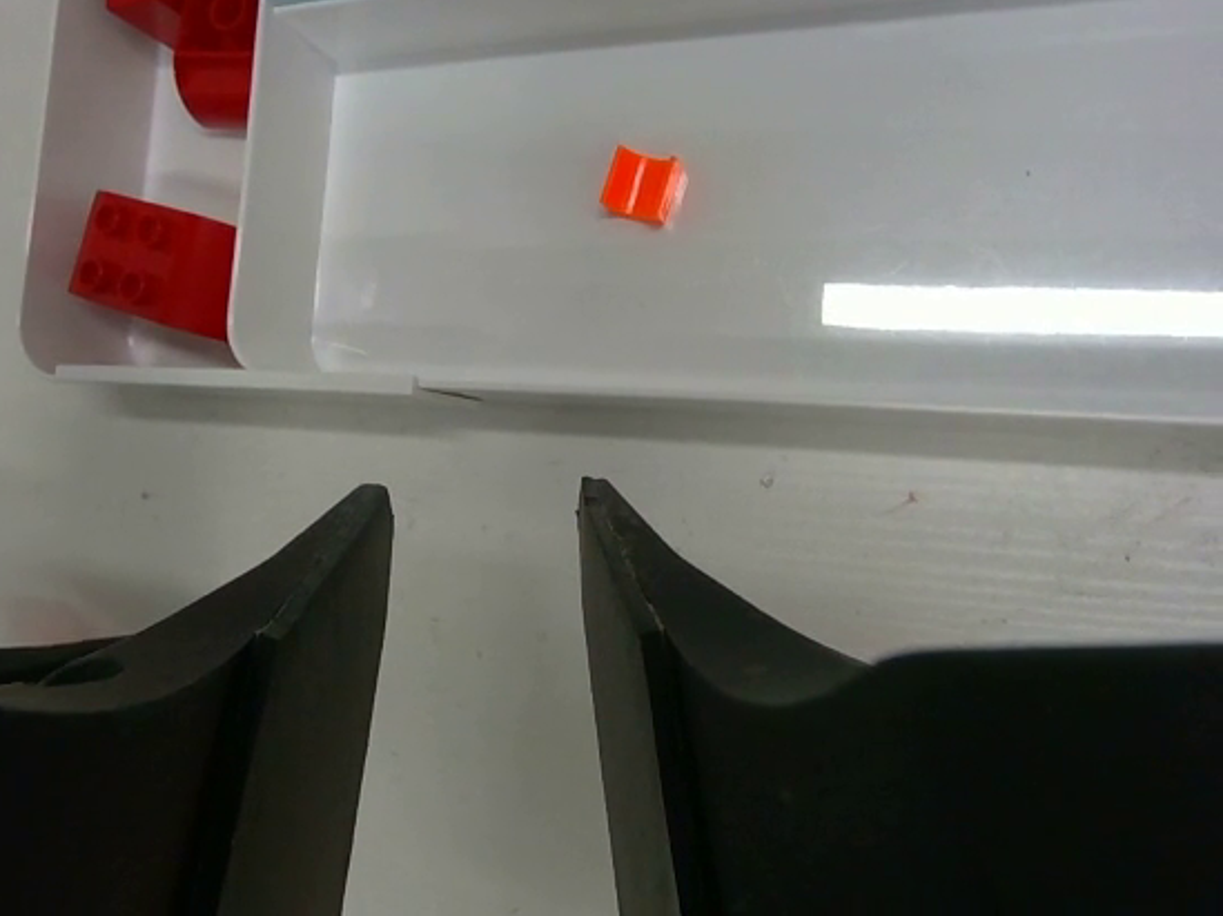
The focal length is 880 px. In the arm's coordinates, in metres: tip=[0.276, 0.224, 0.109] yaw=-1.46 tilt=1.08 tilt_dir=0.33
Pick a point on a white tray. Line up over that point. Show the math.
White tray: at (972, 108)
Going straight down, the gripper lands at: (623, 511)
Error right in the picture ~ 0.089 m
Error up in the picture ~ 0.091 m
Picture right, in the arm's axes = (cos(yaw), sin(yaw)) = (cos(-1.46), sin(-1.46)) = (0.111, -0.994)
Picture up, in the arm's axes = (-sin(yaw), cos(yaw)) = (0.994, 0.111)
Move = error right * picture right + error up * picture up = 0.089 * (0.111, -0.994) + 0.091 * (0.994, 0.111) = (0.100, -0.078) m
Target = tip + move = (0.276, 0.224) + (0.100, -0.078) = (0.376, 0.146) m
Length of the move = sqrt(0.100**2 + (-0.078)**2) = 0.127 m
Already lined up (within 0.02 m)? 0.127 >= 0.02, so no
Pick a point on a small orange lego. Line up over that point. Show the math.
Small orange lego: at (647, 186)
Going straight down, the gripper lands at: (623, 511)
Error right in the picture ~ 0.012 m
Error up in the picture ~ 0.081 m
Picture right, in the arm's axes = (cos(yaw), sin(yaw)) = (cos(-1.46), sin(-1.46)) = (0.111, -0.994)
Picture up, in the arm's axes = (-sin(yaw), cos(yaw)) = (0.994, 0.111)
Move = error right * picture right + error up * picture up = 0.012 * (0.111, -0.994) + 0.081 * (0.994, 0.111) = (0.082, -0.003) m
Target = tip + move = (0.276, 0.224) + (0.082, -0.003) = (0.358, 0.221) m
Length of the move = sqrt(0.082**2 + (-0.003)**2) = 0.082 m
Already lined up (within 0.02 m)? 0.082 >= 0.02, so no
